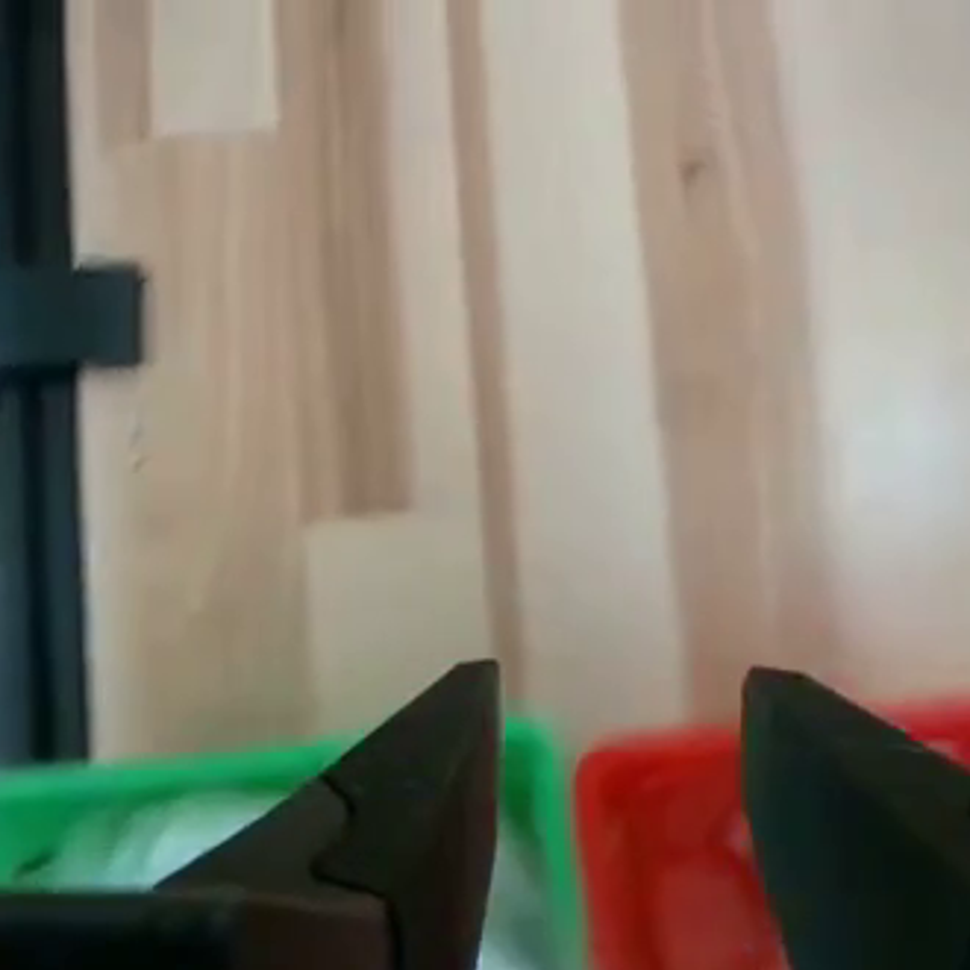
I'm the arm. In my wrist camera, how far is the green basket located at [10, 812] above or below where I'm pointing in centimeters? Answer: Roughly 5.2 cm down.
How far do I need to slide sideways to line up with the green basket in centimeters? Answer: That's 10.5 cm to the left.
What's the approach-axis offset to the green basket from the fingertips in centimeters? Answer: Estimated 4.7 cm.
